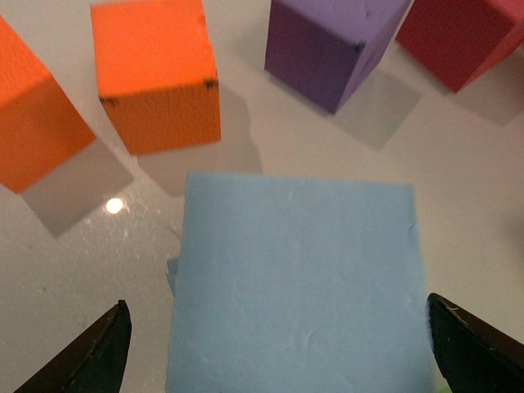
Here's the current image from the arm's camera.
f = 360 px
> Along the approach axis only, how far from the fingertips to the block at (13, 126)?
a. 100mm
b. 158mm
c. 250mm
a
> Along the gripper frame's vertical axis, how far is the block at (13, 126) from where the gripper points?
a. up by 22mm
b. down by 22mm
a
> You're trying to reach the block at (13, 126). Move left or right?
a. left
b. right
a
